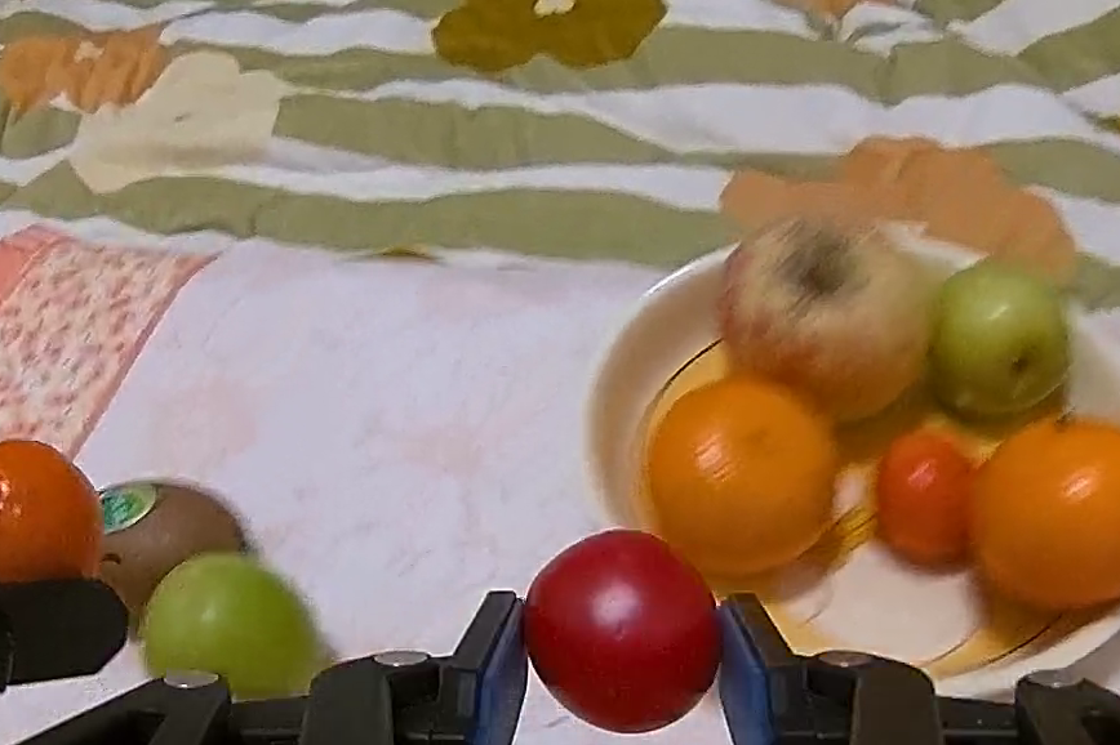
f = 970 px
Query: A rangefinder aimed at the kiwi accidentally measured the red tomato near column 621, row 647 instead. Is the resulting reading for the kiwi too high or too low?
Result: too low
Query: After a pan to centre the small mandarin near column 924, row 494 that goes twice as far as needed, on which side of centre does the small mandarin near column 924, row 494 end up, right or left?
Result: left
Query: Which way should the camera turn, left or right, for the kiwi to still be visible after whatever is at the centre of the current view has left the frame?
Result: left
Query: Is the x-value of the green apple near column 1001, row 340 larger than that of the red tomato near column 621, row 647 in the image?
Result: yes
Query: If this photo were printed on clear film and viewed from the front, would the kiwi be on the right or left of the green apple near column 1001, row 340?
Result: left
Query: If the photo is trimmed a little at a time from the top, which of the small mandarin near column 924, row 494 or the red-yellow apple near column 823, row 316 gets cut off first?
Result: the red-yellow apple
